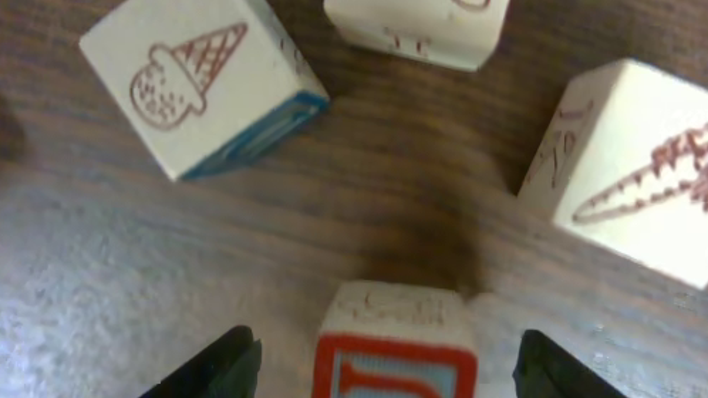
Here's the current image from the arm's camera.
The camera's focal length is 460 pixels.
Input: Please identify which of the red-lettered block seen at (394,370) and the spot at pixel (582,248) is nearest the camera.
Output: the red-lettered block seen at (394,370)
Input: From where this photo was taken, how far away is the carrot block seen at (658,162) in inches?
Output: 3.0 inches
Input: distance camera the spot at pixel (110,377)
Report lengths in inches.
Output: 5.1 inches
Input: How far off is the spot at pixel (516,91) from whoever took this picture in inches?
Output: 4.2 inches
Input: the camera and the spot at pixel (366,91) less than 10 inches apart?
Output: yes
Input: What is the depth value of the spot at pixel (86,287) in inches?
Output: 5.0 inches
